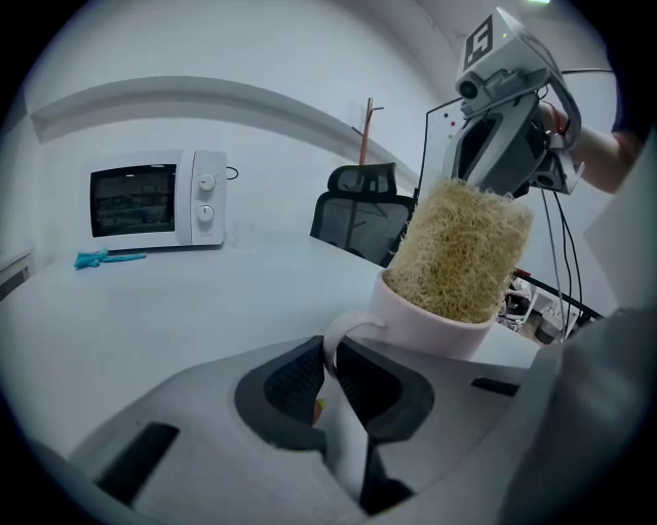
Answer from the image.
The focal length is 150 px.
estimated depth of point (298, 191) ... 36.3 in.
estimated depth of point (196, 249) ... 13.8 in.
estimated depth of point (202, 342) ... 4.7 in.
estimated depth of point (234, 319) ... 6.4 in.
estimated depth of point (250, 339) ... 5.6 in.
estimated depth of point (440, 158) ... 26.6 in.
